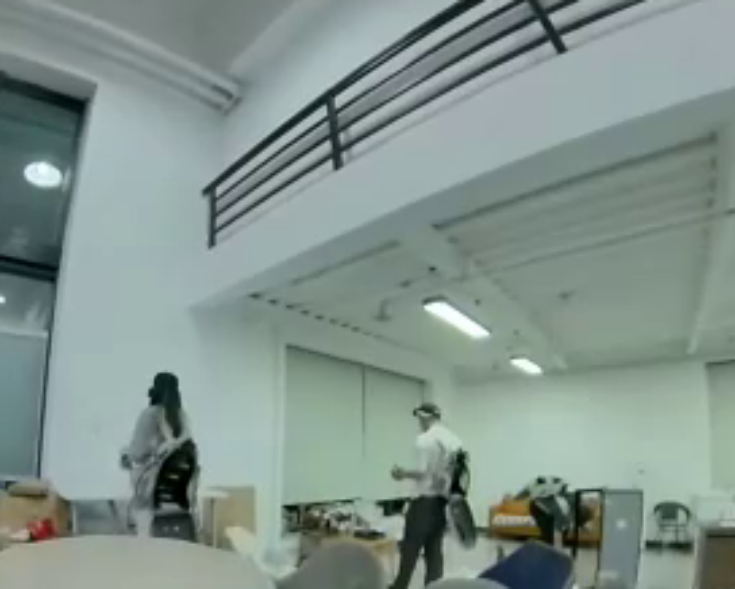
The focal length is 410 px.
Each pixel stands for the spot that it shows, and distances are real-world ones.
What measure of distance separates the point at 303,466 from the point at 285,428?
20.06 inches

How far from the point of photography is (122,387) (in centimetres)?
266.1

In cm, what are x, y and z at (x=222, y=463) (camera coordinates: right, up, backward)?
(-119.1, -146.3, -319.6)

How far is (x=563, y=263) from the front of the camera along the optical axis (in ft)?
11.461

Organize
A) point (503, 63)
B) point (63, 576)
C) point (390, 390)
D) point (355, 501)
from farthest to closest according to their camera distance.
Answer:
1. point (390, 390)
2. point (355, 501)
3. point (503, 63)
4. point (63, 576)

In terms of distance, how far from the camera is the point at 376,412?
541.4cm

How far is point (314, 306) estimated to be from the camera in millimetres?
4215

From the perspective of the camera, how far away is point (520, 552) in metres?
1.170

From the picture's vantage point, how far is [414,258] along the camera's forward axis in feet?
10.793

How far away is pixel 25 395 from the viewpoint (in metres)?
2.233

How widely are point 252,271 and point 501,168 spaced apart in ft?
5.651

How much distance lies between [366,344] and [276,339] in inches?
59.75

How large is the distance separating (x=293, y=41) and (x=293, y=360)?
124.57 inches

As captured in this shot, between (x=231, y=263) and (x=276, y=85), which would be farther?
(x=276, y=85)

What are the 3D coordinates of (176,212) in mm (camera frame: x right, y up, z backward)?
(-1657, 820, -3503)

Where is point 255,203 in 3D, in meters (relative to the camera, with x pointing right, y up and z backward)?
(-0.875, 0.768, -3.352)

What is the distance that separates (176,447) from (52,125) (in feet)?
10.947

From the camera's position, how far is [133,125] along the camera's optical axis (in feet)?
11.153

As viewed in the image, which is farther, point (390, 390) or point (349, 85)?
point (390, 390)

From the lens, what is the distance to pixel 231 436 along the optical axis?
3.344 m

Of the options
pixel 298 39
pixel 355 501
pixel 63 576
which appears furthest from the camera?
pixel 355 501

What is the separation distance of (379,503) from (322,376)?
192.7cm

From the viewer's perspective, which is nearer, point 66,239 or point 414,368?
point 66,239
